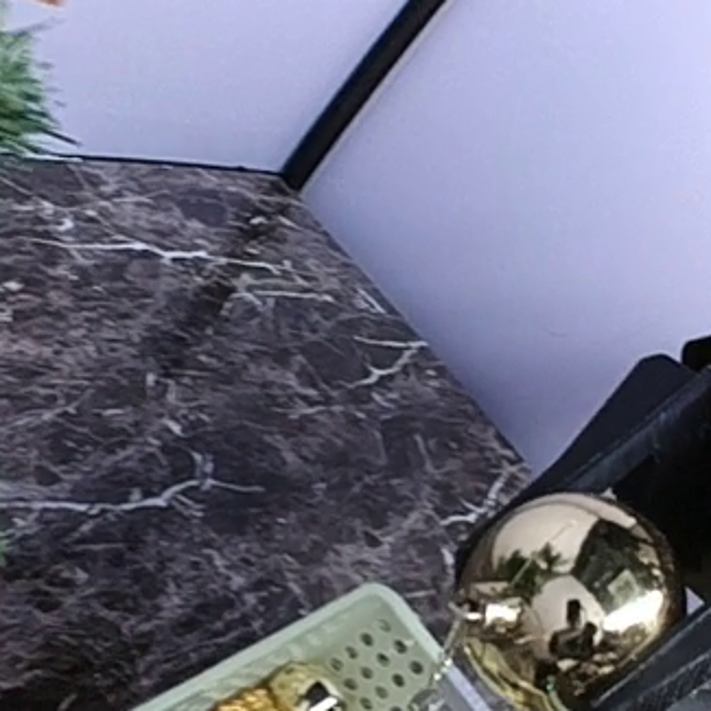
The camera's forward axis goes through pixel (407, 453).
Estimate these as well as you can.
What is the camera-relative position of the shiny gold ball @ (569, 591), in inches, with the axes x right, y down, z forward?
[1.2, 1.0, 5.4]
